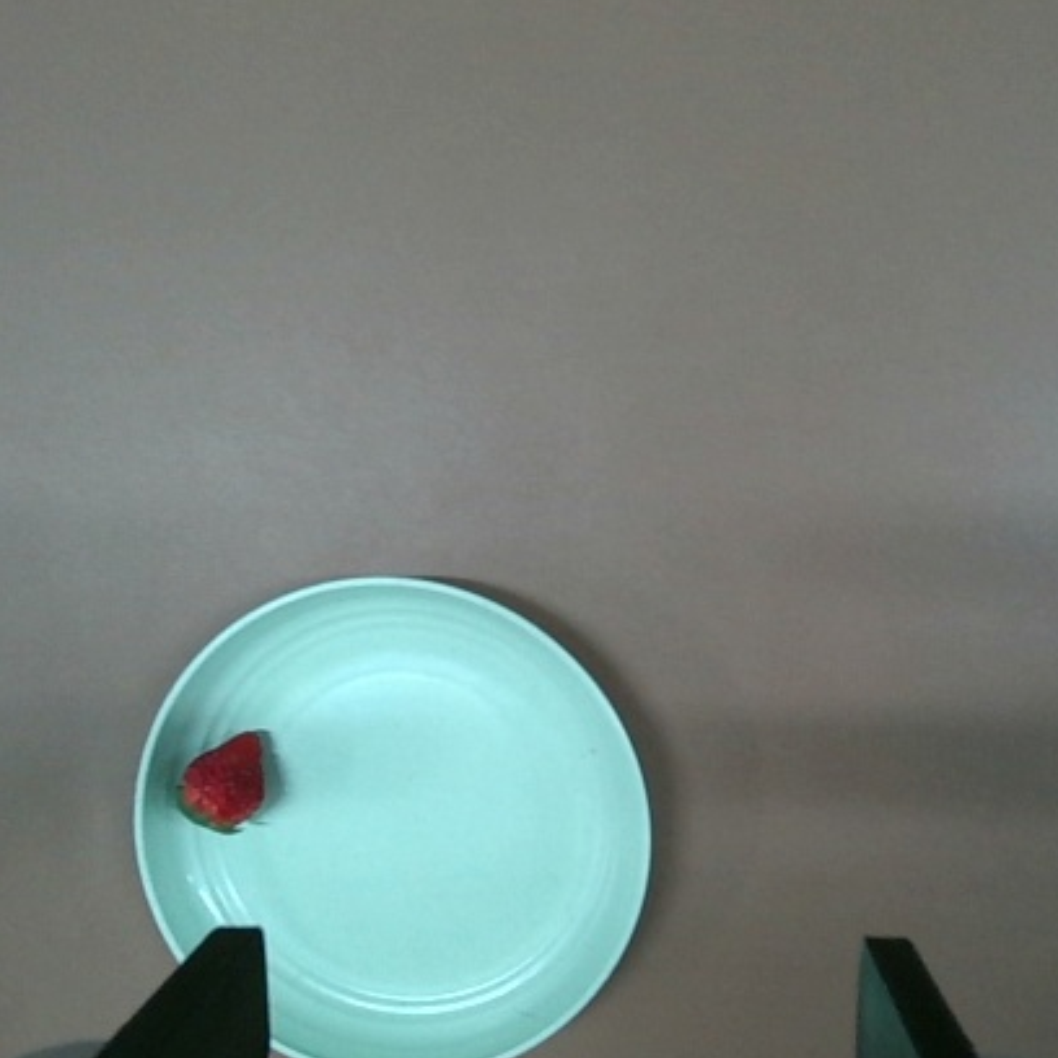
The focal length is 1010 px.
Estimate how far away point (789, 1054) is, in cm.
41.0
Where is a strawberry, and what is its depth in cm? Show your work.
Location: (226, 781)
Endpoints: (193, 818), (269, 743)
Span in pixels = sqrt((269 - 193)**2 + (818 - 743)**2) = 107 px
Physical span ~ 4.0 cm
Distance = focal length * physical span / span in pixels = 1010 * 4.0 / 107 = 37.8 cm
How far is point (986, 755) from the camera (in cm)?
39.3
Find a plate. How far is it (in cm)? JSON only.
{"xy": [491, 965], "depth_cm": 40.4}
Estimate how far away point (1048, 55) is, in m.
0.365
